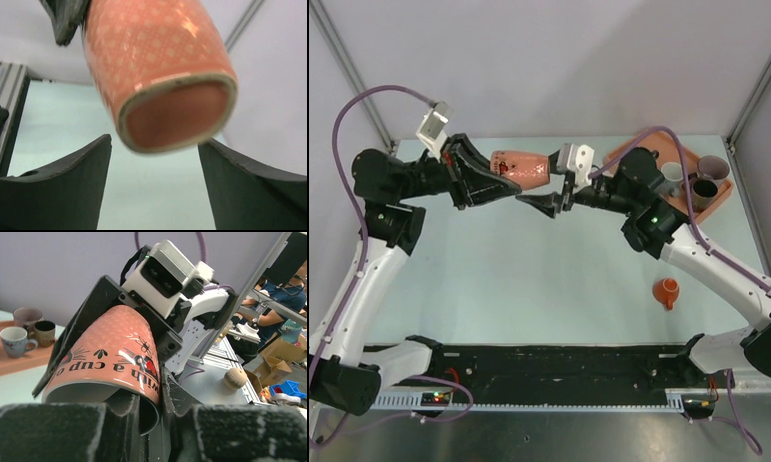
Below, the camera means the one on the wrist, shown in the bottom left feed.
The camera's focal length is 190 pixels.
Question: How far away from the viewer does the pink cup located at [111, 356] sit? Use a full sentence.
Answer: Relative to the camera, the pink cup located at [111, 356] sits at a depth of 10.4 centimetres.

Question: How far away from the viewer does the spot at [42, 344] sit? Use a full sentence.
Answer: Relative to the camera, the spot at [42, 344] sits at a depth of 69.0 centimetres.

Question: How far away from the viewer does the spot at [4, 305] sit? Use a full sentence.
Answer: Relative to the camera, the spot at [4, 305] sits at a depth of 83.0 centimetres.

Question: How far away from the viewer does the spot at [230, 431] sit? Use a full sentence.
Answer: Relative to the camera, the spot at [230, 431] sits at a depth of 3.1 centimetres.

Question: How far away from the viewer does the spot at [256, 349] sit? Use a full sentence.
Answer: Relative to the camera, the spot at [256, 349] sits at a depth of 165.3 centimetres.

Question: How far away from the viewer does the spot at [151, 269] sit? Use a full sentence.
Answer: Relative to the camera, the spot at [151, 269] sits at a depth of 18.4 centimetres.

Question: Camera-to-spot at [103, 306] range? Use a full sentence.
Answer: The estimated depth of the spot at [103, 306] from the camera is 18.9 centimetres.

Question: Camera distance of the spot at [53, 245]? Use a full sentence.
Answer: The distance between the lens and the spot at [53, 245] is 68.8 centimetres.

